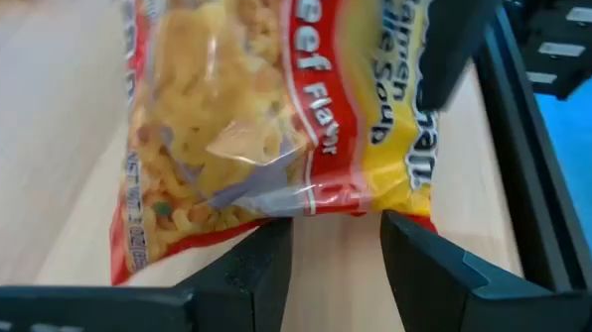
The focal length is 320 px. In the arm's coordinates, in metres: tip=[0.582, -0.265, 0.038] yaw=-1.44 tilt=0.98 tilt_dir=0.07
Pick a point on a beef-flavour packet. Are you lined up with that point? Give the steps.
Beef-flavour packet: at (234, 133)
Where the gripper would land if lowered straight down: (325, 251)
Offset right in the picture ≈ -0.031 m
Offset up in the picture ≈ 0.007 m
Picture right, in the arm's axes = (cos(yaw), sin(yaw)) = (cos(-1.44), sin(-1.44)) = (0.130, -0.991)
Picture up, in the arm's axes = (-sin(yaw), cos(yaw)) = (0.991, 0.130)
Move = offset right × picture right + offset up × picture up = -0.031 × (0.130, -0.991) + 0.007 × (0.991, 0.130) = (0.003, 0.032) m
Goal = tip + move = (0.582, -0.265) + (0.003, 0.032) = (0.585, -0.233) m
Length of the move = √(0.003² + 0.032²) = 0.032 m
Lined up (within 0.02 m)? 0.032 ≥ 0.02, so no
